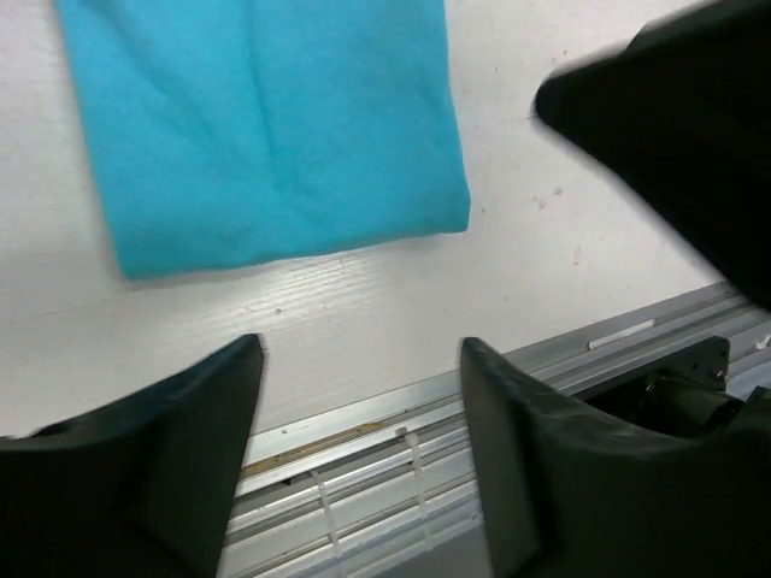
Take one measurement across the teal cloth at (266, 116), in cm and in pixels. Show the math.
Actual size ≈ 17.5 cm
Opposite edges: (87, 141), (449, 92)
Size in the image = √((449 - 87)² + (141 - 92)²) = 365 px
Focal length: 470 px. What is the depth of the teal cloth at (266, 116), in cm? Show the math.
Distance from the camera = focal length × actual size / size in the image = 470 × 17.5 / 365 = 22.5 cm
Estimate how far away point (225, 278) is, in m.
0.244
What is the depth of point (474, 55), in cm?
27.4
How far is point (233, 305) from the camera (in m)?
0.249
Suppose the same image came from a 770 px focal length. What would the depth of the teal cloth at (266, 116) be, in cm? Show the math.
Distance from the camera = focal length × actual size / size in the image = 770 × 17.5 / 365 = 36.9 cm
